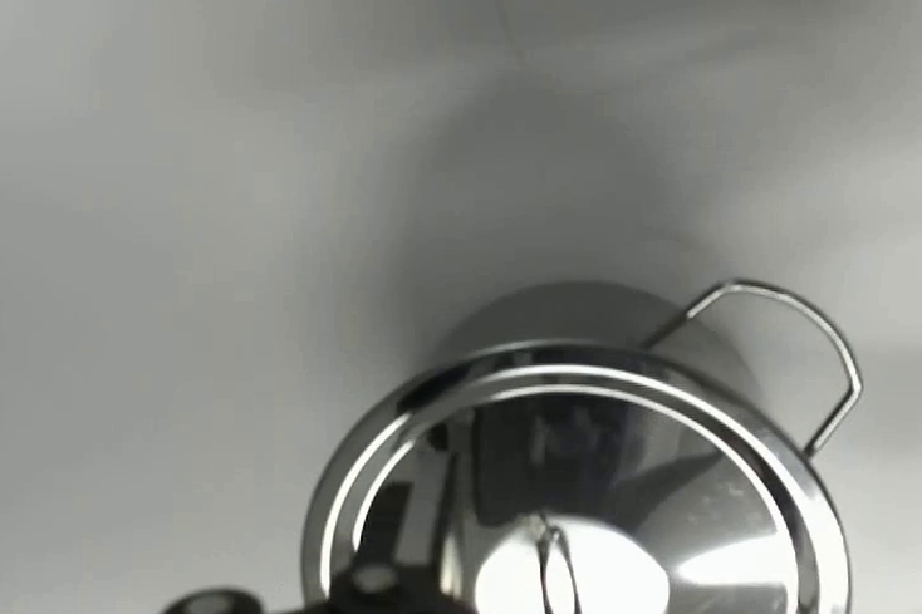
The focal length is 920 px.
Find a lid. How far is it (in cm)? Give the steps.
Location: (565, 473)
Endpoints: (349, 437), (847, 584)
Span in the image = √((847 - 349)² + (584 - 437)²) = 519 px
Real span ≈ 9.0 cm
Distance from the camera = focal length · real span / span in the image = 920 · 9.0 / 519 = 16.0 cm
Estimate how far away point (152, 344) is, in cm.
23.6
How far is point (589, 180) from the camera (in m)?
0.210
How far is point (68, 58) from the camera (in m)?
0.211
